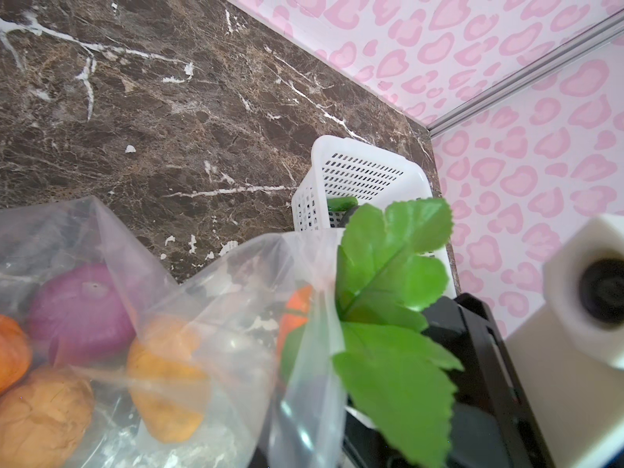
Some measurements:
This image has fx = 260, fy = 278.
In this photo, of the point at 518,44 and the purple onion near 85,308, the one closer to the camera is the purple onion near 85,308.
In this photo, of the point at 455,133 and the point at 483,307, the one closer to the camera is the point at 483,307.
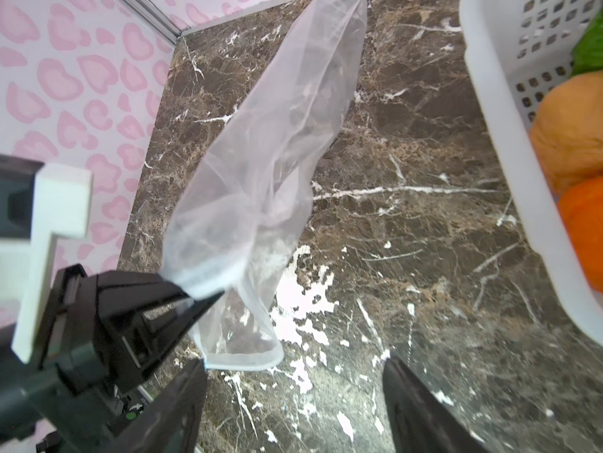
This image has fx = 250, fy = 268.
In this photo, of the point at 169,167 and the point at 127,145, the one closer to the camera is the point at 169,167.
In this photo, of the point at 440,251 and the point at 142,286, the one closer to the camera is the point at 142,286.
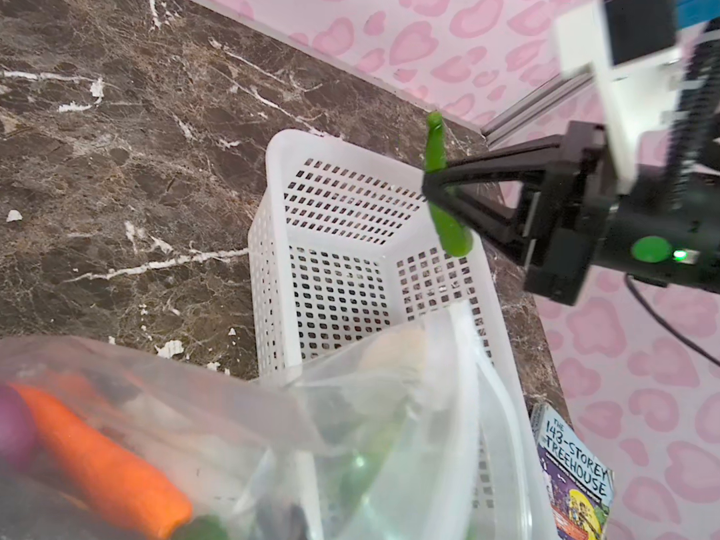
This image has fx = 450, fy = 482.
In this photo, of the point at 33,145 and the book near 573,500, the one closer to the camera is the point at 33,145.
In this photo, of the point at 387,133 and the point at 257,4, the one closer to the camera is the point at 257,4.
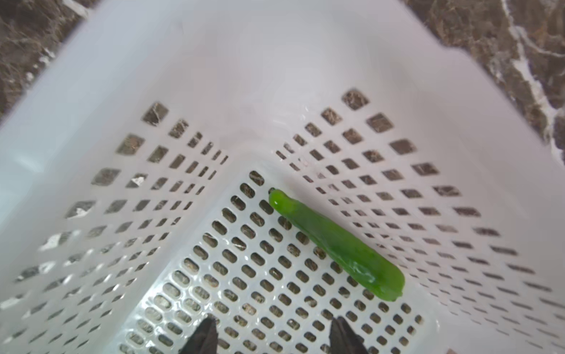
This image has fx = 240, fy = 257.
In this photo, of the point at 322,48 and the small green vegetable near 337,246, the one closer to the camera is the point at 322,48.
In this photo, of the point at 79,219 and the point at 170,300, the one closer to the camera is the point at 79,219.
